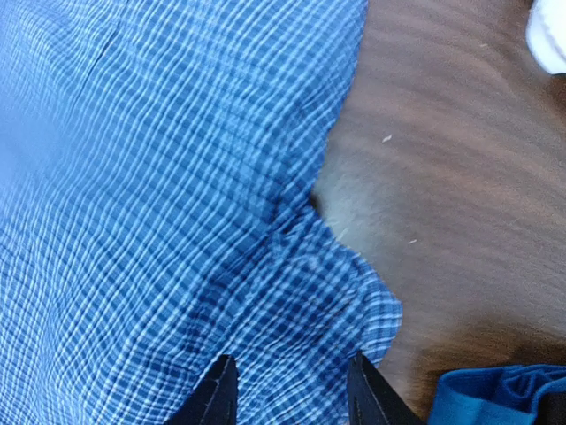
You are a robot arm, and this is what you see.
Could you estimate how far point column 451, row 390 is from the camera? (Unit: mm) 101
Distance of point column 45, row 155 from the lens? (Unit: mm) 140
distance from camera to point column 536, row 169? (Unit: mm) 124
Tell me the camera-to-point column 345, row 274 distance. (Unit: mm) 112
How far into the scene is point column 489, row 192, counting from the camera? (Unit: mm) 125
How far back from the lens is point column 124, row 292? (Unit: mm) 114
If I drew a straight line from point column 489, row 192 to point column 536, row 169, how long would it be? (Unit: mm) 39
